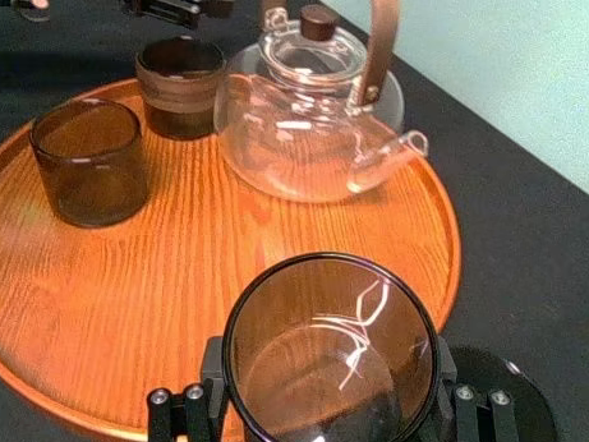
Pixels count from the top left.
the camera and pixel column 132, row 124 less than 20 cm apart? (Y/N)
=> N.
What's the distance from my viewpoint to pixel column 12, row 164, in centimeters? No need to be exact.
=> It's 37 cm away.
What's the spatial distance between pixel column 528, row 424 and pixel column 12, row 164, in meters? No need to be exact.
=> My estimate is 0.37 m.
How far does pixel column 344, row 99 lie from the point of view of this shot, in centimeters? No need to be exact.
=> I'd say 33 cm.
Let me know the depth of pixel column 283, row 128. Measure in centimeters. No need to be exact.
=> It's roughly 33 cm from the lens.
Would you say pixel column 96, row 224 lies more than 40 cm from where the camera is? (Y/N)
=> N.
